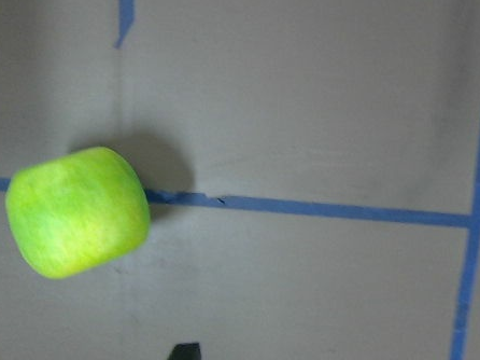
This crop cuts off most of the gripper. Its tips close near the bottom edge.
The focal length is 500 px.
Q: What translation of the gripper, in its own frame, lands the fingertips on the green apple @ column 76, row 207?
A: left 150 millimeters; up 21 millimeters; forward 134 millimeters
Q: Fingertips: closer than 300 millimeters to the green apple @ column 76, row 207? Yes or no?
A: yes
